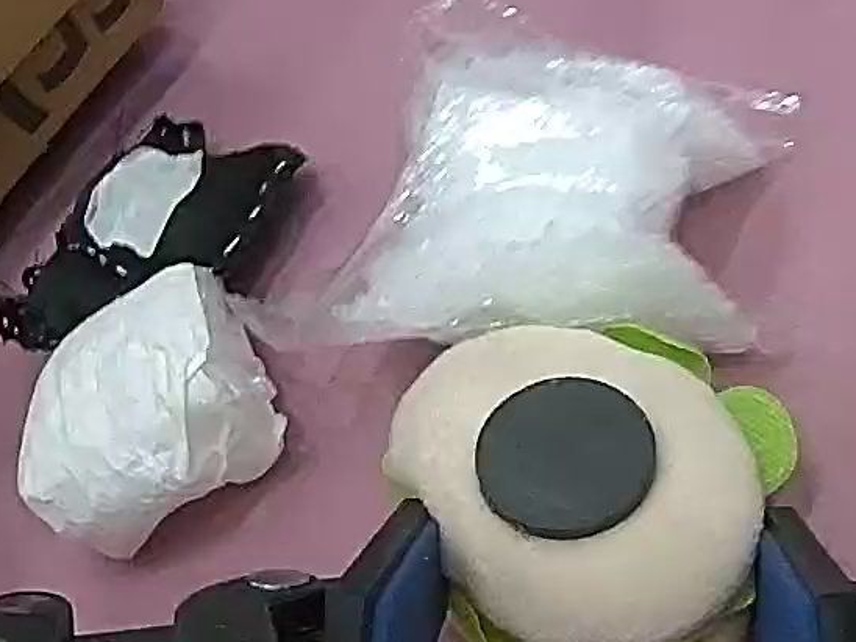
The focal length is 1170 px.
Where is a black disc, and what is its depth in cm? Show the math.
Location: (575, 492)
Opposite edges: (475, 457), (658, 457)
Size in the image = 658 - 475 = 183 px
Actual size: about 2.1 cm
Depth = focal length * actual size / size in the image = 1170 * 2.1 / 183 = 13.4 cm
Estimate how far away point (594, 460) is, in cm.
13.3
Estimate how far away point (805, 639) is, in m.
0.105
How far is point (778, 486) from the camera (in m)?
0.157
